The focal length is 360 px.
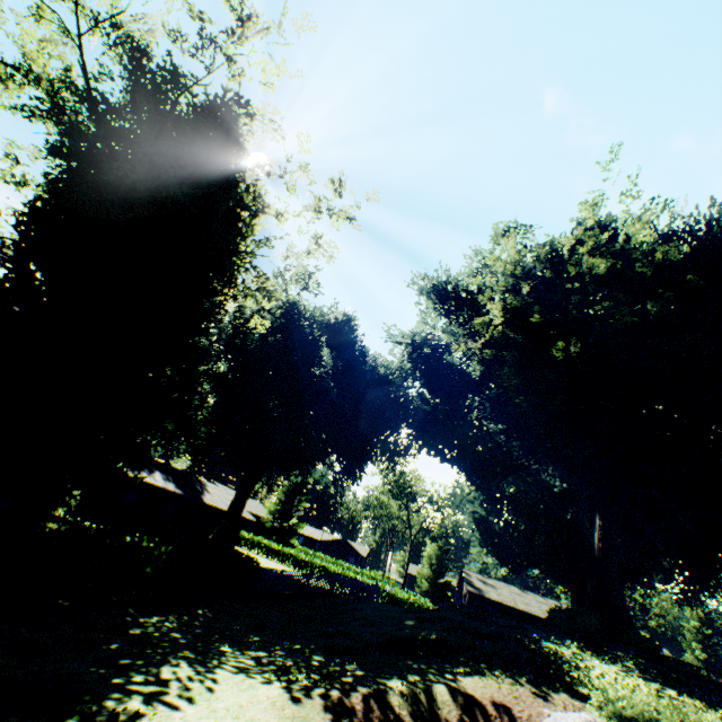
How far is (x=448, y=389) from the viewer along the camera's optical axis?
28250 mm

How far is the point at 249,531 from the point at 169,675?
60832mm

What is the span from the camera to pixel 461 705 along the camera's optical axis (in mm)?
9055

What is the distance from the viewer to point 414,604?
3619 cm

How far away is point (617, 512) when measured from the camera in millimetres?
31203

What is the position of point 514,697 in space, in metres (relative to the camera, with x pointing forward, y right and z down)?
(9.73, 4.15, 9.08)

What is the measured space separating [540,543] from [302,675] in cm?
3452

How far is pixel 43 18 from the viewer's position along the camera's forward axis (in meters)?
10.9

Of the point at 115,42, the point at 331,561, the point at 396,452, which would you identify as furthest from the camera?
the point at 331,561

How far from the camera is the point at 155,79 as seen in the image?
11.2 meters

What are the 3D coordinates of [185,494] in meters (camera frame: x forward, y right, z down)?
(35.56, -17.28, 13.17)

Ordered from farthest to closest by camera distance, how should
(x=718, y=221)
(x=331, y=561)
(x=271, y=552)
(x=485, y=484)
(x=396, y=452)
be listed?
(x=331, y=561) → (x=271, y=552) → (x=396, y=452) → (x=485, y=484) → (x=718, y=221)

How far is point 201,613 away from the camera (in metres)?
14.2

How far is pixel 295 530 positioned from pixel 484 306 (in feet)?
172

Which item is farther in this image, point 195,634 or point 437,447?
point 437,447

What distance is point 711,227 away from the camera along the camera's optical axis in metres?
21.5

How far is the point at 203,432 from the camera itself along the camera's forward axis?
3288cm

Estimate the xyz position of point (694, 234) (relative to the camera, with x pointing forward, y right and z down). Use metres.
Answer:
(22.36, 20.65, -7.86)

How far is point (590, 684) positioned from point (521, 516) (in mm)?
31657

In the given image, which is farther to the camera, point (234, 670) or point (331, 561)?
point (331, 561)

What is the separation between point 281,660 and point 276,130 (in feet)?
54.7

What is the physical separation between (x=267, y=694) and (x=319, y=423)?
91.1 ft

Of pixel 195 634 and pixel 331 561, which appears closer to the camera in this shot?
pixel 195 634
